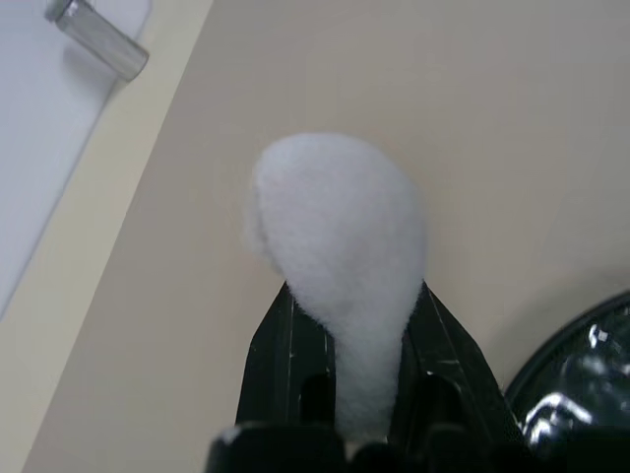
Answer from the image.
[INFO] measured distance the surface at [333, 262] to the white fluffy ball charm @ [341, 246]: 0.3 cm
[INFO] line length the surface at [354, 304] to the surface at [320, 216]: 1.6 cm
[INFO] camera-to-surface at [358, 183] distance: 6.7 cm
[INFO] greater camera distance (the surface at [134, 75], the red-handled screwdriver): Not in the image
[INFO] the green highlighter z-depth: Not in frame
